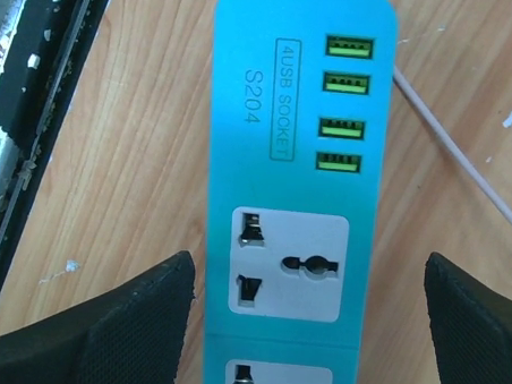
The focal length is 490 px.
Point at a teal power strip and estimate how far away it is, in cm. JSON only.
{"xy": [306, 36], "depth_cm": 12.8}
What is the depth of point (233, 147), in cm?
13.5
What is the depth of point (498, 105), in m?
0.17
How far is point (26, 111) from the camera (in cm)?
15.9
